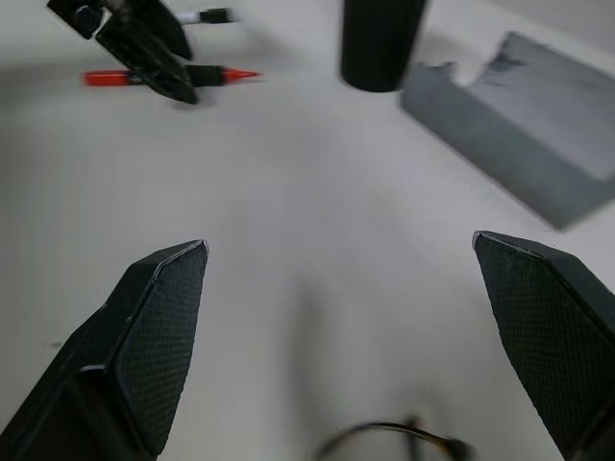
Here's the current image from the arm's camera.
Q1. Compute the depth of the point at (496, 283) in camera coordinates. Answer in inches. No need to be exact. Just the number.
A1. 4

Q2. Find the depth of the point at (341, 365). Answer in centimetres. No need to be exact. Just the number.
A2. 16

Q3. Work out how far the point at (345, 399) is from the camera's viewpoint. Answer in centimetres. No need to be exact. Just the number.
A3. 15

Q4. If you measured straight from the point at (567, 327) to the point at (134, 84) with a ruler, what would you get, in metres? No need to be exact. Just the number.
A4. 0.31

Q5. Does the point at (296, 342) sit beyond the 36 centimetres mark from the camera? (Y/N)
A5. N

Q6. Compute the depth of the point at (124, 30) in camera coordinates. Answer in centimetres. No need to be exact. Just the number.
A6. 23

